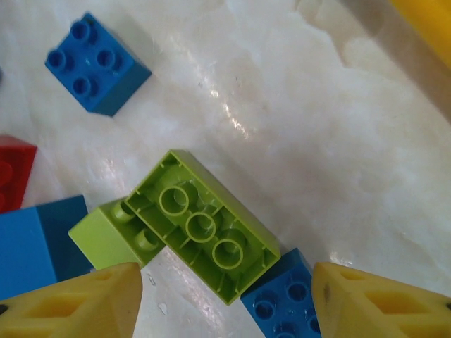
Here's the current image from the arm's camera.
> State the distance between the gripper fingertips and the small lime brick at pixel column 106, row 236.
Something like 0.054 m.
